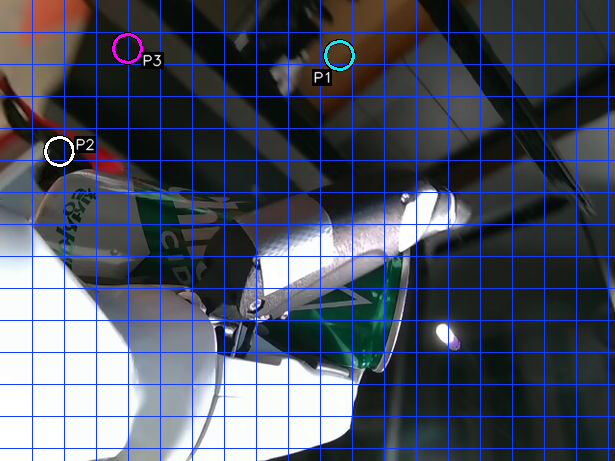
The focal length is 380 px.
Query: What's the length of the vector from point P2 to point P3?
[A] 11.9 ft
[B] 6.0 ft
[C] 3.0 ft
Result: C
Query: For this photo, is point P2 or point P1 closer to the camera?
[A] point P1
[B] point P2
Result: B
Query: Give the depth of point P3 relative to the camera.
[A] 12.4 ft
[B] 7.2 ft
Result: B
